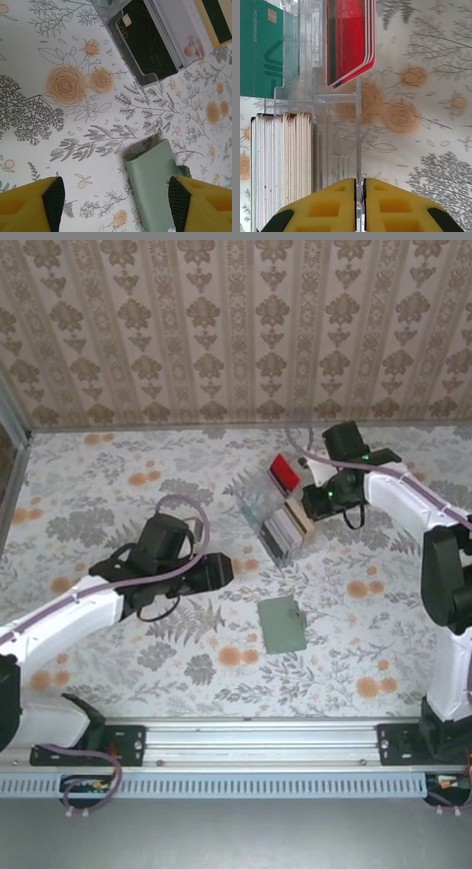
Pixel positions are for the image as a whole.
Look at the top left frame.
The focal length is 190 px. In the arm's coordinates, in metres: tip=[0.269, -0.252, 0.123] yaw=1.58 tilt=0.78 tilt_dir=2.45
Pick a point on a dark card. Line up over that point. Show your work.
Dark card: at (145, 41)
Where the gripper would land: (56, 163)
Error right in the image: about 0.084 m
Error up in the image: about 0.130 m
Image right, in the arm's axes = (cos(yaw), sin(yaw)) = (cos(1.58), sin(1.58)) = (-0.009, 1.000)
Image up, in the arm's axes = (-sin(yaw), cos(yaw)) = (-1.000, -0.009)
Move = error right * image right + error up * image up = 0.084 * (-0.009, 1.000) + 0.130 * (-1.000, -0.009) = (-0.131, 0.083) m
New position = tip + move = (0.269, -0.252) + (-0.131, 0.083) = (0.138, -0.169) m
Length of the move = sqrt((-0.131)^2 + 0.083^2) = 0.155 m
Lined up to begin with (within 0.02 m)? 0.155 >= 0.02, so no
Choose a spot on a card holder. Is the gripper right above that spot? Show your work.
Card holder: at (157, 183)
Where the gripper would land: (56, 163)
Error right in the image: about 0.120 m
Error up in the image: about -0.033 m
Image right, in the arm's axes = (cos(yaw), sin(yaw)) = (cos(1.58), sin(1.58)) = (-0.009, 1.000)
Image up, in the arm's axes = (-sin(yaw), cos(yaw)) = (-1.000, -0.009)
Move = error right * image right + error up * image up = 0.120 * (-0.009, 1.000) + (-0.033) * (-1.000, -0.009) = (0.032, 0.120) m
New position = tip + move = (0.269, -0.252) + (0.032, 0.120) = (0.301, -0.132) m
Length of the move = sqrt(0.032^2 + 0.120^2) = 0.124 m
Lined up (within 0.02 m)? 0.124 >= 0.02, so no
